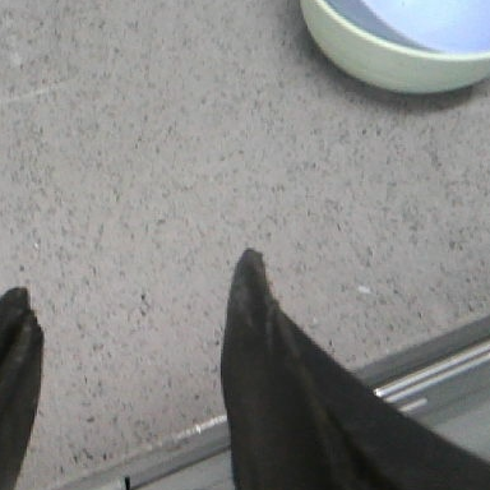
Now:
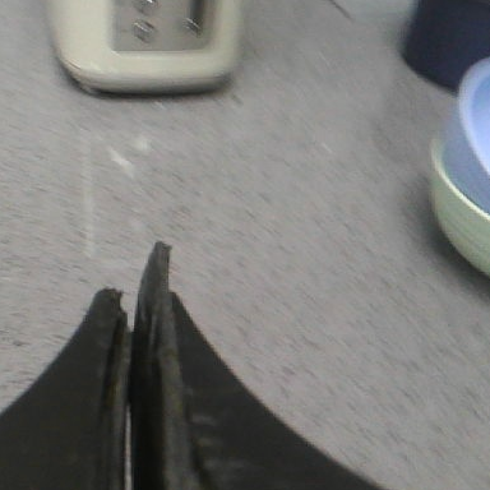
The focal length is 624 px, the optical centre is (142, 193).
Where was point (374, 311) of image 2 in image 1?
[244, 138]
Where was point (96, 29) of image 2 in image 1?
out of view
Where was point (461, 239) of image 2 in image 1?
[325, 47]
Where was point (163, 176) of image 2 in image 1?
[20, 20]
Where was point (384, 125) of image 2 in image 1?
out of view
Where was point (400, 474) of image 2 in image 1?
hidden
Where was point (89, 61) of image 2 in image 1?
out of view
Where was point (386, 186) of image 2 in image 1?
out of view
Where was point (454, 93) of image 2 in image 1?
out of view
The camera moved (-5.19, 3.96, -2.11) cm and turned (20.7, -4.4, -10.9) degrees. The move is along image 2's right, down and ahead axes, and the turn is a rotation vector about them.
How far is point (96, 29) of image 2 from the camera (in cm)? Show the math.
Match in image 1: out of view, so can't triangulate
Depth by eye ≈ 47.1 cm
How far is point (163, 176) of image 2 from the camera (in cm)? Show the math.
Match in image 1: (20, 20)
Lens distortion: small
Corrected for the turn = (20, 20) rotated by (-20.7, 4.4, 10.9) degrees = (85, 235)
Shift in x = 85 − 163 = -78 px
Pixels from centre = 85 − 142 = -57 px
Depth = (focal length × move right − pixels from centre × move ahead) ÷ shift = (624 × (-5.19) − (-57) × (-2.11)) ÷ (-78) = (-3238.56 − 120.27) ÷ (-78) = -3358.83 ÷ (-78) = 43.1 cm
